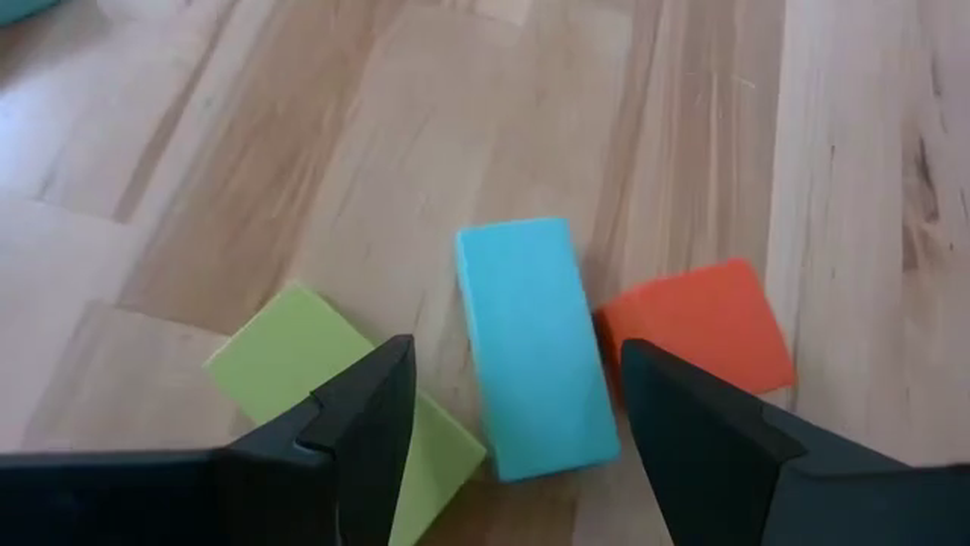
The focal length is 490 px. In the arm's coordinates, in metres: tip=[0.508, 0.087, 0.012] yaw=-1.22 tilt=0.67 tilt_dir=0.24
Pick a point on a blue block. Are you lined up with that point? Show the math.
Blue block: at (534, 342)
Spot straight below the gripper: (529, 366)
Offset right in the picture ~ 0.001 m
Offset up in the picture ~ 0.006 m
Picture right, in the arm's axes = (cos(yaw), sin(yaw)) = (cos(-1.22), sin(-1.22)) = (0.344, -0.939)
Picture up, in the arm's axes = (-sin(yaw), cos(yaw)) = (0.939, 0.344)
Move = offset right * picture right + offset up * picture up = 0.001 * (0.344, -0.939) + 0.006 * (0.939, 0.344) = (0.006, 0.001) m
Target = tip + move = (0.508, 0.087) + (0.006, 0.001) = (0.514, 0.088) m
Length of the move = sqrt(0.006**2 + 0.001**2) = 0.006 m
Lined up (within 0.02 m)? 0.006 < 0.02, so yes
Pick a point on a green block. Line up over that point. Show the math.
Green block: at (296, 352)
Spot straight below the gripper: (529, 366)
Offset right in the picture ~ -0.054 m
Offset up in the picture ~ 0.003 m
Picture right, in the arm's axes = (cos(yaw), sin(yaw)) = (cos(-1.22), sin(-1.22)) = (0.344, -0.939)
Picture up, in the arm's axes = (-sin(yaw), cos(yaw)) = (0.939, 0.344)
Move = offset right * picture right + offset up * picture up = -0.054 * (0.344, -0.939) + 0.003 * (0.939, 0.344) = (-0.016, 0.052) m
Target = tip + move = (0.508, 0.087) + (-0.016, 0.052) = (0.492, 0.139) m
Length of the move = sqrt((-0.016)**2 + 0.052**2) = 0.054 m
Lined up before moving (within 0.02 m)? 0.054 >= 0.02, so no
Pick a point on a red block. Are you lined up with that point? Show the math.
Red block: at (697, 328)
Spot straight below the gripper: (529, 366)
Offset right in the picture ~ 0.036 m
Offset up in the picture ~ 0.007 m
Picture right, in the arm's axes = (cos(yaw), sin(yaw)) = (cos(-1.22), sin(-1.22)) = (0.344, -0.939)
Picture up, in the arm's axes = (-sin(yaw), cos(yaw)) = (0.939, 0.344)
Move = offset right * picture right + offset up * picture up = 0.036 * (0.344, -0.939) + 0.007 * (0.939, 0.344) = (0.019, -0.031) m
Target = tip + move = (0.508, 0.087) + (0.019, -0.031) = (0.527, 0.056) m
Length of the move = sqrt(0.019**2 + (-0.031)**2) = 0.036 m
Lined up (within 0.02 m)? 0.036 >= 0.02, so no
